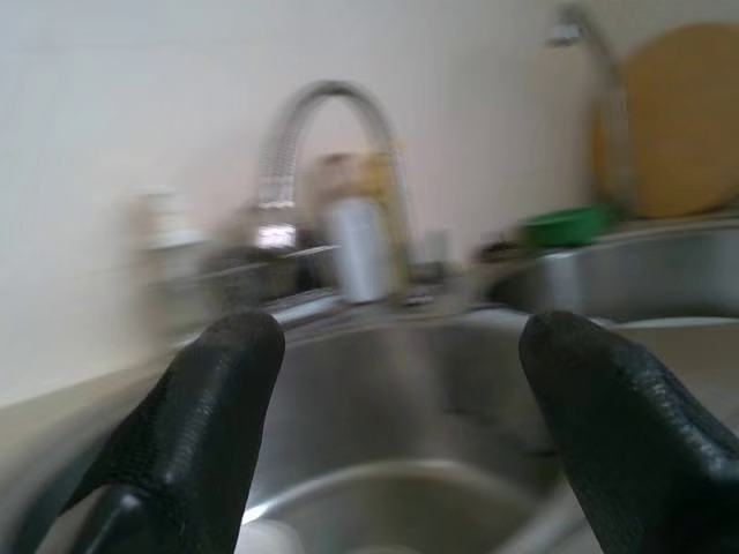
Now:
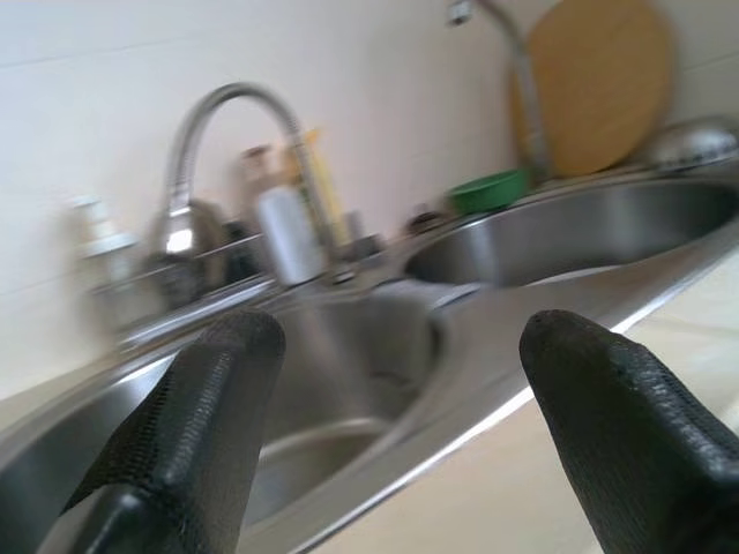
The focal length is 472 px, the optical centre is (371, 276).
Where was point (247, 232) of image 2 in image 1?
[319, 241]
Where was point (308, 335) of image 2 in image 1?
[379, 360]
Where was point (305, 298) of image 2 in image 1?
[375, 318]
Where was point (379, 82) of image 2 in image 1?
[462, 101]
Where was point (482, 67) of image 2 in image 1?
[566, 97]
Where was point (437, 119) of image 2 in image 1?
[516, 145]
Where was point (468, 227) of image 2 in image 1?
[547, 261]
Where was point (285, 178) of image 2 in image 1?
[364, 189]
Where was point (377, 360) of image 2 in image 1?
[458, 397]
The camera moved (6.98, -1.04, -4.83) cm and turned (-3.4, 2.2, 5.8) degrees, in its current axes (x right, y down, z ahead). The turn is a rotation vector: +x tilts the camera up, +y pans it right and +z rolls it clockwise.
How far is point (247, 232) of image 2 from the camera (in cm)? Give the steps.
Same point in image 1: (319, 241)
Lens distortion: small
Corrected for the turn = (319, 241) rotated by (3.4, -2.2, -5.8) degrees = (295, 219)
Disparity in x = 295 - 247 = 48 px
Pixels from centre = 295 - 371 = -76 px
Depth = (focal length * move right - pixels from centre * move ahead) / disparity = (472 * 6.98 - (-76) * (-4.83)) / 48 = (3294.56 - 367.08) / 48 = 2927.48 / 48 = 61.0 cm
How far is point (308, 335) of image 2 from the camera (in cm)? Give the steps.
Same point in image 1: (379, 360)
Lens distortion: small
Corrected for the turn = (379, 360) rotated by (3.4, -2.2, -5.8) degrees = (368, 331)
Disparity in x = 368 - 308 = 60 px
Pixels from centre = 368 - 371 = -3 px
Depth = (focal length * move right - pixels from centre * move ahead) / disparity = (472 * 6.98 - (-3) * (-4.83)) / 60 = (3294.56 - 14.49) / 60 = 3280.07 / 60 = 54.7 cm
